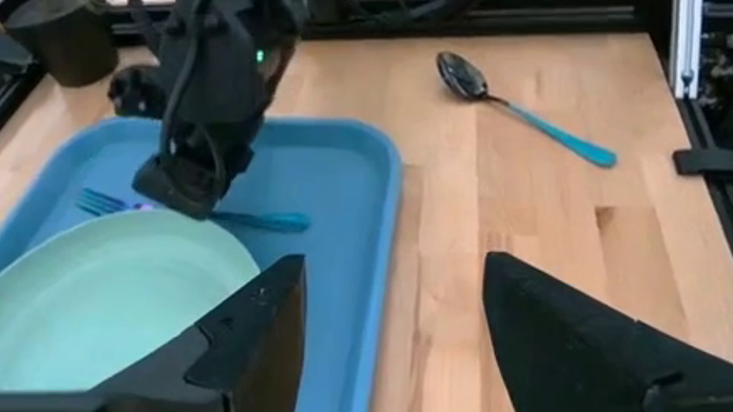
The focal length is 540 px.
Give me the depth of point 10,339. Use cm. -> 40.9cm
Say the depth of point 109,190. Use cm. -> 51.3cm
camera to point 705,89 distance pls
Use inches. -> 25.4in
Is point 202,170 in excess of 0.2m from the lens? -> yes
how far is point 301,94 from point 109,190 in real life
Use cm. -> 21.9cm
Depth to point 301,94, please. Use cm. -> 58.3cm
